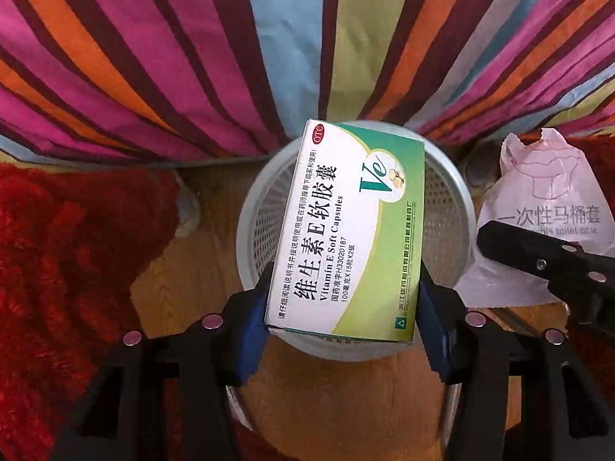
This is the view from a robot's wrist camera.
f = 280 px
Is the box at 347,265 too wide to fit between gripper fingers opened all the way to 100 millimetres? Nope.
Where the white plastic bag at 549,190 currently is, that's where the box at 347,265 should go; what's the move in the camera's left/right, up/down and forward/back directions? Right: 97 millimetres / up: 27 millimetres / forward: 14 millimetres.
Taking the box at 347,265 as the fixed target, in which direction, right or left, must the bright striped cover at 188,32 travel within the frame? Right.
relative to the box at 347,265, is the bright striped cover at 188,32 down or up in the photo Up.
